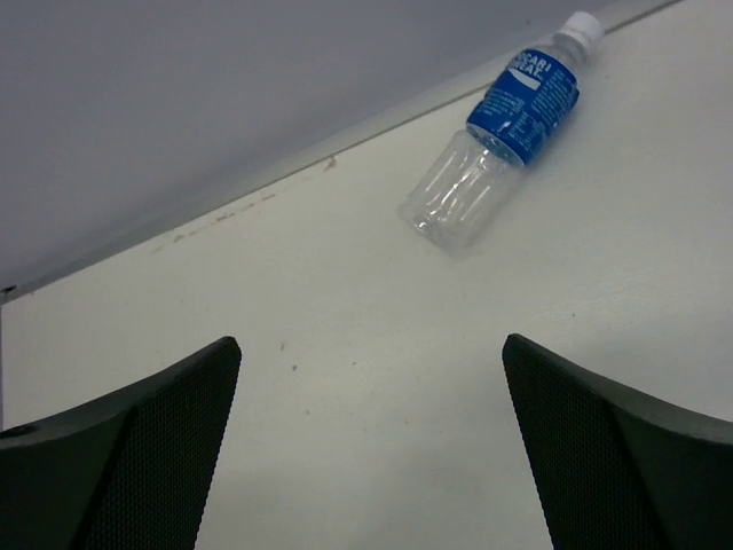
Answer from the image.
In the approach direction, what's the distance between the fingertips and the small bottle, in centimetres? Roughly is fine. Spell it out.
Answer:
twenty-three centimetres
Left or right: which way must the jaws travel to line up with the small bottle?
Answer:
right
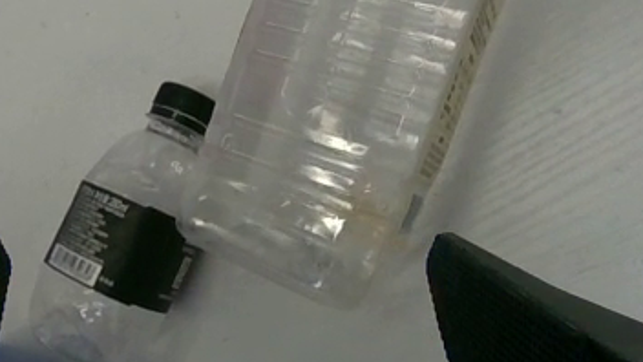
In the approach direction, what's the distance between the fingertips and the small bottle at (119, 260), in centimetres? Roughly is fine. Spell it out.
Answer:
eight centimetres
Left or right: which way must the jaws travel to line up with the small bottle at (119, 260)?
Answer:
left
